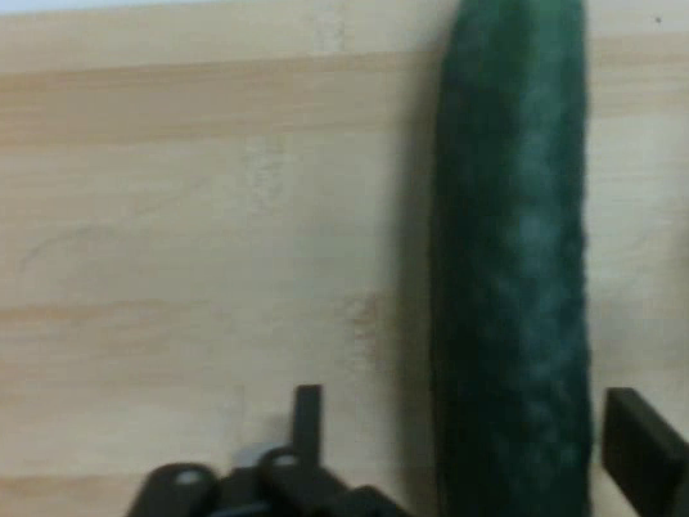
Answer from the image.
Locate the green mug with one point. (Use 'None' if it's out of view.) None
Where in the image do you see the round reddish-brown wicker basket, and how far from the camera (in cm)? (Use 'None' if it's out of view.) None
Point to the cucumber, then give the depth in cm. (Use 'None' if it's out of view.) (512, 291), 17 cm
What is the direct line distance between the spot at pixel (256, 386) and the spot at pixel (584, 448)? Give it in cm. No need to be exact. Just the number. 9
